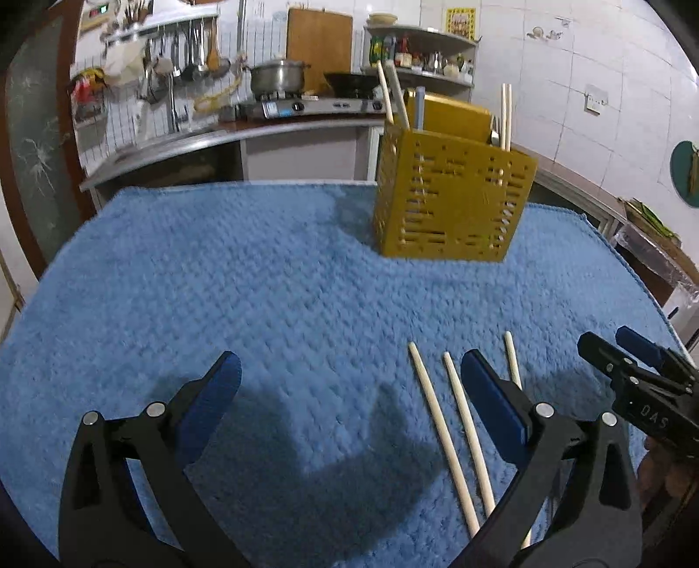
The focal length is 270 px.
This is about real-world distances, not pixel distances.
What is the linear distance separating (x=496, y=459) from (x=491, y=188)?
22.9cm

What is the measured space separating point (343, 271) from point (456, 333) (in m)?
0.114

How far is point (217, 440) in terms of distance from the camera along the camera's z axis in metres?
0.124

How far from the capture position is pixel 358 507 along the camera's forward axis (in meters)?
0.104

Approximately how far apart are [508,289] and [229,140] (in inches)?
36.25

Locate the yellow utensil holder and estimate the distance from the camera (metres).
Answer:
(450, 201), 0.232 metres

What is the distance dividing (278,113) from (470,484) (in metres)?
1.122

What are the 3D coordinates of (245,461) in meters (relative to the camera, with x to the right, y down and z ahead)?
(-0.058, 0.102, 0.118)

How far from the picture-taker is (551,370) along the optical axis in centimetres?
17.0

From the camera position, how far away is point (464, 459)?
0.408ft

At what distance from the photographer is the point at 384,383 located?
6.51 inches

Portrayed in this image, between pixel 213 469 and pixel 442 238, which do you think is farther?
pixel 442 238

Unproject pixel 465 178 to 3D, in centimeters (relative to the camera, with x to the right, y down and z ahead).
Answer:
(10.5, -9.0, 21.6)

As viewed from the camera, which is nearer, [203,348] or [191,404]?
[191,404]

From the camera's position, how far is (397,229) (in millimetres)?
250

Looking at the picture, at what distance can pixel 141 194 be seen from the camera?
1.176 feet

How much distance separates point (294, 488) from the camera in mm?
110

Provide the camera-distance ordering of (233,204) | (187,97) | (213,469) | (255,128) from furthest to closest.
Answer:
1. (187,97)
2. (255,128)
3. (233,204)
4. (213,469)
